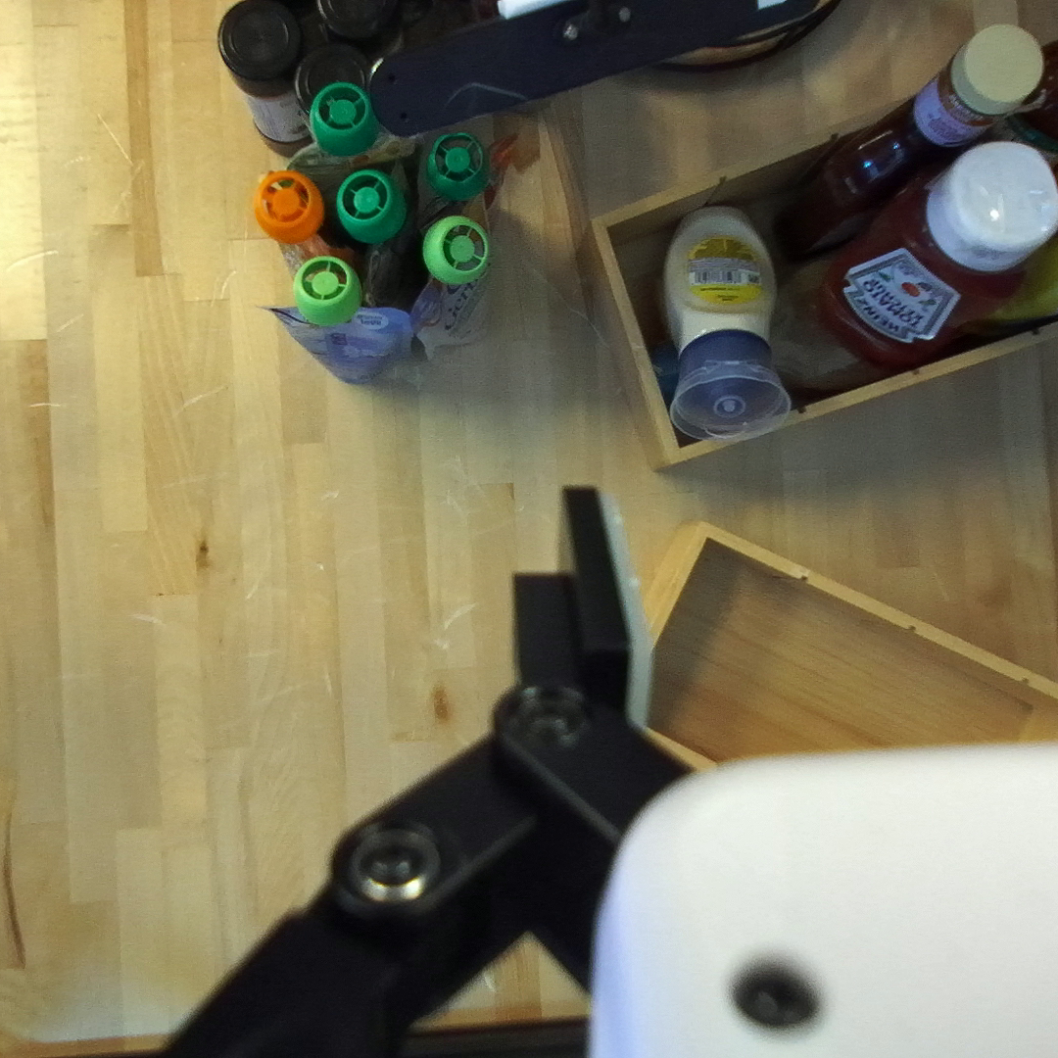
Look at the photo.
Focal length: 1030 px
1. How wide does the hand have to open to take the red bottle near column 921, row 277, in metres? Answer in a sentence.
The physical width of the red bottle near column 921, row 277 comes out to 0.071 metres.
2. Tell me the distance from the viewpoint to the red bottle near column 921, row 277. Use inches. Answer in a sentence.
The red bottle near column 921, row 277 has a depth from the camera of 19.5 inches.
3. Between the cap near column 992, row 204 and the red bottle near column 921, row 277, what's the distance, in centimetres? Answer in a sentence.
The distance separating the cap near column 992, row 204 and the red bottle near column 921, row 277 is roughly 5.7 centimetres.
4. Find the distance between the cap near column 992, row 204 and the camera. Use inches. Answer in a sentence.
The range from the camera to the cap near column 992, row 204 is 17.4 inches.
